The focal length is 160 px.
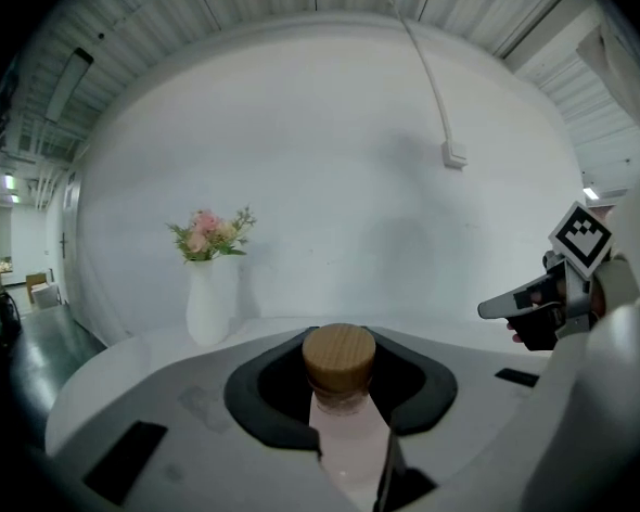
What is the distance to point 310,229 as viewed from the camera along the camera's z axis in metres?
0.50

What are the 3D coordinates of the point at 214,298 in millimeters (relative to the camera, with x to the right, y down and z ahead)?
(-243, 99, 340)

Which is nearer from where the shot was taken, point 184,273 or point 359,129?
point 359,129

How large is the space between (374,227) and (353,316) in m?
0.29

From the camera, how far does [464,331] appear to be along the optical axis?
34.6 cm

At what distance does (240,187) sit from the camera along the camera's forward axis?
0.51 metres

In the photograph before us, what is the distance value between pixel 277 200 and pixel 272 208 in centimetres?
3.1

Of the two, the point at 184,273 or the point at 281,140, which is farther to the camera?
the point at 184,273

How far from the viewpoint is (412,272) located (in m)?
0.48

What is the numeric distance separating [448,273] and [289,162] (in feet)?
2.18

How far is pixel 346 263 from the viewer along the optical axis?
0.50 metres

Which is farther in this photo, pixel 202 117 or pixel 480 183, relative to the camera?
pixel 202 117

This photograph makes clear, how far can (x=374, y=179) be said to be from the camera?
1.547 ft

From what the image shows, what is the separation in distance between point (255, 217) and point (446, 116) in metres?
0.84

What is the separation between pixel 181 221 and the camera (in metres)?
0.54

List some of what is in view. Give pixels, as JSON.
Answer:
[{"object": "bottle", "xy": [340, 363]}]

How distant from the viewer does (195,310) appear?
0.31 m

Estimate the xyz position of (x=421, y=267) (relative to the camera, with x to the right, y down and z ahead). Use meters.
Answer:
(0.332, 0.040, 0.480)
